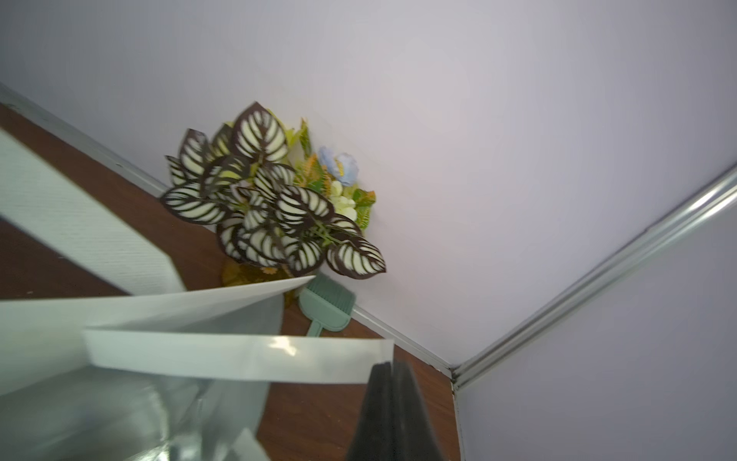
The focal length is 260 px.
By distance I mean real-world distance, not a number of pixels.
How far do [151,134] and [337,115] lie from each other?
344 millimetres

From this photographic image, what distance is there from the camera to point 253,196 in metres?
0.264

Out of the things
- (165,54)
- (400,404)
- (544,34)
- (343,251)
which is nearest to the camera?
(400,404)

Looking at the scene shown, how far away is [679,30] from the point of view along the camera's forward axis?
352 millimetres

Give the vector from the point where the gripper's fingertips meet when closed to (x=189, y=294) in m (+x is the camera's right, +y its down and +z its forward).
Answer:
(-0.096, -0.022, 0.032)

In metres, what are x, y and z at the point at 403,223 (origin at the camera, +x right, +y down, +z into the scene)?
(0.043, -0.016, 0.499)

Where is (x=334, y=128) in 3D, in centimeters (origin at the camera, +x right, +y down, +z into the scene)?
(-7.9, -16.4, 43.5)

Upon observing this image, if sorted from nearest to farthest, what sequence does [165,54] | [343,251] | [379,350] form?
[379,350]
[343,251]
[165,54]

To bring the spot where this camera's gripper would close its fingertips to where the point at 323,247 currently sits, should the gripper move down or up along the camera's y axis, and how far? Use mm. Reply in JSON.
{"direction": "up", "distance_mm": 34}

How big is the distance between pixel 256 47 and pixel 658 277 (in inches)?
29.38

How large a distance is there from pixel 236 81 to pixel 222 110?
5.4cm

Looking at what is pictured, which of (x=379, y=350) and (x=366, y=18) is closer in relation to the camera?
(x=379, y=350)

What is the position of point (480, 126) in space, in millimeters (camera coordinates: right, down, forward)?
(160, -160, 420)

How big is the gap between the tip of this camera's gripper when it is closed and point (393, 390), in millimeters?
19

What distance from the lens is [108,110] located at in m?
0.452

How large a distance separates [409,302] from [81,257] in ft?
1.713

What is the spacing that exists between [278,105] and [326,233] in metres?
0.257

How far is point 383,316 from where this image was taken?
602 millimetres

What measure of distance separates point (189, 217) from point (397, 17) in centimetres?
36.6

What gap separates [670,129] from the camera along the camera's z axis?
402 mm

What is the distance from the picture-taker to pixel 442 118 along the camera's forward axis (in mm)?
419

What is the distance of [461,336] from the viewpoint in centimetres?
60.9

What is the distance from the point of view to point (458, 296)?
1.843ft

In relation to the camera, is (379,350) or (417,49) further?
(417,49)

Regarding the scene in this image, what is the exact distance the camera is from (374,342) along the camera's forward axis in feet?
0.323

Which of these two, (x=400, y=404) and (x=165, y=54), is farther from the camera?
(x=165, y=54)

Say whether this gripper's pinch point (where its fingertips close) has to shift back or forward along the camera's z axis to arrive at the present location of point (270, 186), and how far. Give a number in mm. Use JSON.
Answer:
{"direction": "forward", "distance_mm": 192}
